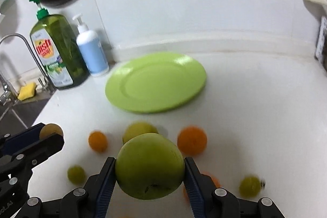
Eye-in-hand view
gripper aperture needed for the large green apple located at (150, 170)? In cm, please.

4.7 centimetres

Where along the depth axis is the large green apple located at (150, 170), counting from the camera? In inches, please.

3.8 inches

